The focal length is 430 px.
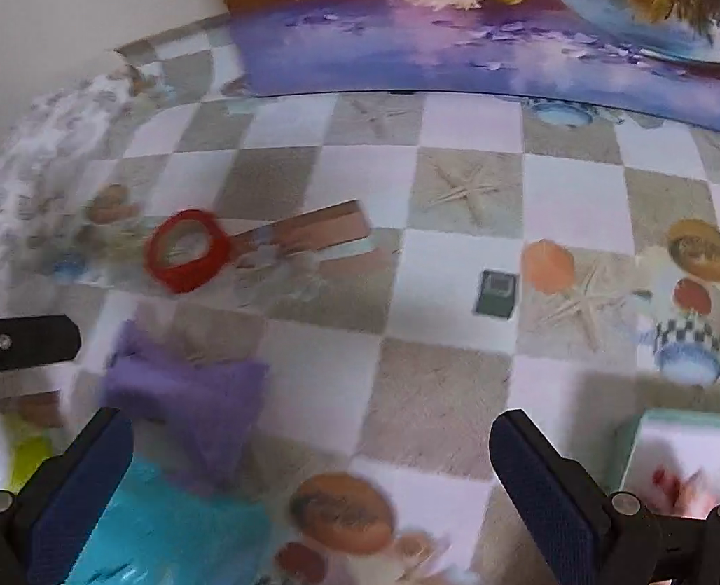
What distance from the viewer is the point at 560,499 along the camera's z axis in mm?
74

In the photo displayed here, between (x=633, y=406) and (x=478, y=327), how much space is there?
0.091m

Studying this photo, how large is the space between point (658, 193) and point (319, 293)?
215 millimetres

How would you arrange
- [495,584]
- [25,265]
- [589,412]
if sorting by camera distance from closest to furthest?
[495,584] < [589,412] < [25,265]

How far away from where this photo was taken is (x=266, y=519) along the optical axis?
185 mm

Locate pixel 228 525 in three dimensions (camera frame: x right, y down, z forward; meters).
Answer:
(-0.048, 0.091, 0.144)

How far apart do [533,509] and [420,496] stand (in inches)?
4.23

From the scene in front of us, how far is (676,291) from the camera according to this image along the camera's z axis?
18.8cm

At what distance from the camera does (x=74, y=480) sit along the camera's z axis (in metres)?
0.068

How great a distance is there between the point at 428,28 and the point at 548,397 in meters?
0.231

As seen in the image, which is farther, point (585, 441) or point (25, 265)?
point (25, 265)

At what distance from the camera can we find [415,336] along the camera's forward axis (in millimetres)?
214

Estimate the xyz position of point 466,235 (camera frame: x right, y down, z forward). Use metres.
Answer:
(0.059, -0.031, 0.230)

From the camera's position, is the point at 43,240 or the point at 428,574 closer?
the point at 428,574

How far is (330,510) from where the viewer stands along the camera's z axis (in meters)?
0.187

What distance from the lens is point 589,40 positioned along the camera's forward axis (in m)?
0.212

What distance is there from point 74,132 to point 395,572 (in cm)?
51.2

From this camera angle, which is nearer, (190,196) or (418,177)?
(418,177)

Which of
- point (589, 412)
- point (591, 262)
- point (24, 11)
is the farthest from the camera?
point (24, 11)

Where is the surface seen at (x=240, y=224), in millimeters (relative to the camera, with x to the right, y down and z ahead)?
(-77, -44, 268)

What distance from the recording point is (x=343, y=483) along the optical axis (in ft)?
0.629

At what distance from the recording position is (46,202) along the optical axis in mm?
345

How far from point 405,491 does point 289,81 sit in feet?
0.945
